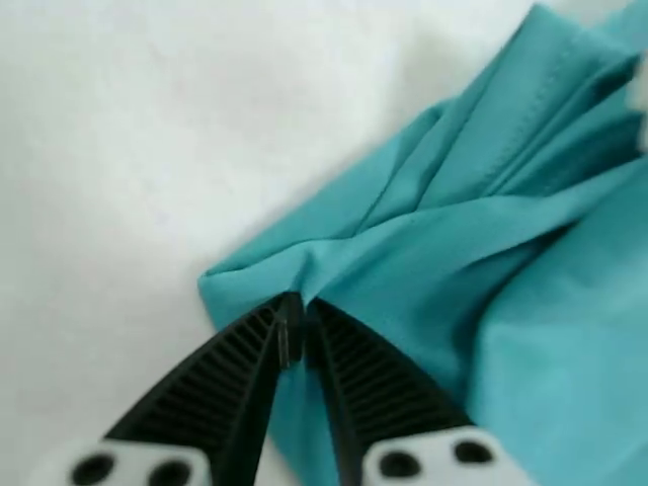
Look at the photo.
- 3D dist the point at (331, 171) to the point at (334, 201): 0.008 metres
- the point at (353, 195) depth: 0.127 metres
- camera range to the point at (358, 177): 0.126 metres
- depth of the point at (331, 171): 0.127 metres
